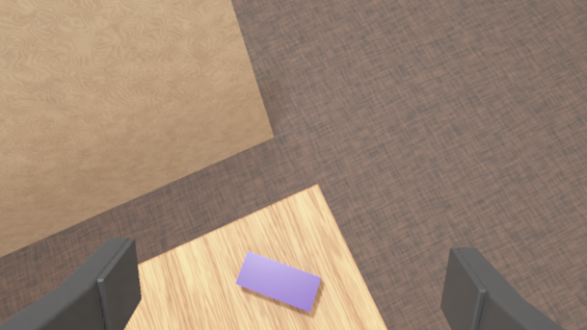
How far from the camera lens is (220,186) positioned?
1093 mm

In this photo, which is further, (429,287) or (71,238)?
(71,238)

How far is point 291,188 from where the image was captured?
107.9 centimetres

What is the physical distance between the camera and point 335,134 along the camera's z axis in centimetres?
111.4

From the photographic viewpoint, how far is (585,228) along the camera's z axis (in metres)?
1.003

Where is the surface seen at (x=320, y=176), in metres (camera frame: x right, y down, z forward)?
(0.073, 0.031, 1.083)

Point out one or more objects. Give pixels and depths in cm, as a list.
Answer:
- block (279,281): 35.9 cm

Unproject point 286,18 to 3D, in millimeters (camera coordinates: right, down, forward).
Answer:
(-21, -448, 1229)

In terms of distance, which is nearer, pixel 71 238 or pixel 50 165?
pixel 50 165

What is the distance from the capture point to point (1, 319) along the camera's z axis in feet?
3.378

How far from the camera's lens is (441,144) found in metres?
1.086

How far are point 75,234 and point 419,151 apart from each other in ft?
3.124

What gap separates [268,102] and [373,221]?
1.457ft

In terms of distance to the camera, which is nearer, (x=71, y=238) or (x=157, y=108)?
(x=157, y=108)

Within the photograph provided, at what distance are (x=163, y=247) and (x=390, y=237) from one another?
1.940 ft

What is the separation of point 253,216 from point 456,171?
813 mm

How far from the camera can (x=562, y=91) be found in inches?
43.58

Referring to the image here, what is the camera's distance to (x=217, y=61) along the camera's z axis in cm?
69.4
